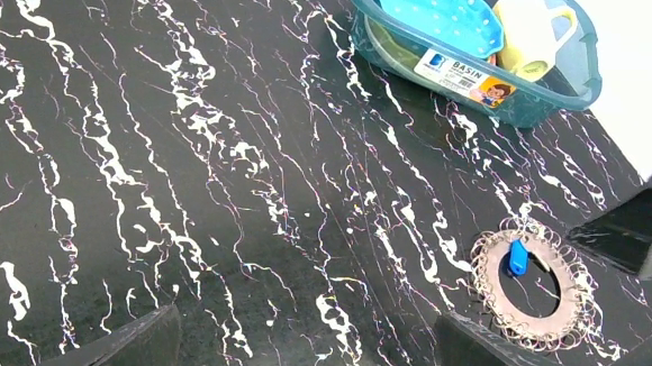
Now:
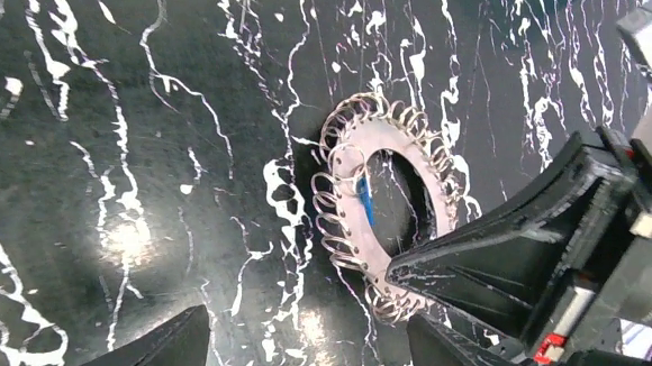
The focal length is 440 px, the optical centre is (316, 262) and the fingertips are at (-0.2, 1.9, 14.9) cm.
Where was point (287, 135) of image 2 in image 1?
[326, 278]
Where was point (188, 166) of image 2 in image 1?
[269, 309]
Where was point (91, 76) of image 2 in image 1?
[211, 274]
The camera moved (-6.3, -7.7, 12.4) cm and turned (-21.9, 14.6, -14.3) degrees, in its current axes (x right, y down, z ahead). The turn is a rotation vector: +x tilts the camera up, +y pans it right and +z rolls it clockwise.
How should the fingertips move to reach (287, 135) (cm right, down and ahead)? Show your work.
In image 1: (326, 278)
Lens distortion: small
With the camera's turn undone = (326, 278) rotated by (21.9, -14.6, 14.3) degrees = (227, 89)
Disparity in x = 227 − 287 = -60 px
Pixels from centre = 227 − 316 = -89 px
Depth = (focal length × move right − pixels from centre × move ahead) ÷ disparity = (440 × (-6.3) − (-89) × 12.4) ÷ (-60) = (-2772 − (-1103.6)) ÷ (-60) = -1668.4 ÷ (-60) = 27.8 cm
Right of the camera = (x − centre x) × depth ÷ focal length = (287 − 316) × 27.8 ÷ 440 = -1.8 cm
Down from the camera = (y − centre y) × depth ÷ focal length = (135 − 262) × 27.8 ÷ 440 = -8.0 cm
From the fingertips = (right, down, depth) − fingertips = (-1.8, -8.0, 27.8) − (-0.2, 1.9, 14.9) = (-1.6, -9.9, 12.9) cm
Between the fingers? no
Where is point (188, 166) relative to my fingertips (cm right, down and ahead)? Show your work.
In image 1: (269, 309)
Lens distortion: small
With the camera's turn undone = (269, 309) rotated by (21.9, -14.6, 14.3) degrees = (156, 106)
Disparity in y = 106 − 166 = -60 px
Pixels from centre = 106 − 262 = -156 px
Depth = (focal length × move down − pixels from centre × move ahead) ÷ disparity = (440 × (-7.7) − (-156) × 12.4) ÷ (-60) = (-3388 − (-1934.4)) ÷ (-60) = -1453.6 ÷ (-60) = 24.2 cm
Right of the camera = (x − centre x) × depth ÷ focal length = (188 − 316) × 24.2 ÷ 440 = -7.0 cm
Down from the camera = (y − centre y) × depth ÷ focal length = (166 − 262) × 24.2 ÷ 440 = -5.3 cm
From the fingertips = (right, down, depth) − fingertips = (-7.0, -5.3, 24.2) − (-0.2, 1.9, 14.9) = (-6.8, -7.2, 9.3) cm
Between the fingers? no
